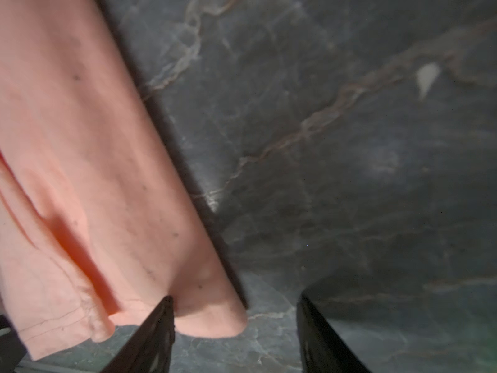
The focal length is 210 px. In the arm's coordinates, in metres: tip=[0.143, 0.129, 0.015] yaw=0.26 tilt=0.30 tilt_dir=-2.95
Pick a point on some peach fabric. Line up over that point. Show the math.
Peach fabric: at (79, 237)
Where the gripper would land: (235, 298)
Gap right in the image: about -0.080 m
Gap up in the image: about 0.018 m
Image right, in the arm's axes = (cos(yaw), sin(yaw)) = (cos(0.26), sin(0.26)) = (0.966, 0.257)
Image up, in the arm's axes = (-sin(yaw), cos(yaw)) = (-0.257, 0.966)
Move = gap right * image right + gap up * image up = -0.080 * (0.966, 0.257) + 0.018 * (-0.257, 0.966) = (-0.082, -0.003) m
Target = tip + move = (0.143, 0.129) + (-0.082, -0.003) = (0.061, 0.126) m
Length of the move = sqrt((-0.082)^2 + (-0.003)^2) = 0.082 m
Lined up already (within 0.02 m)? 0.082 >= 0.02, so no
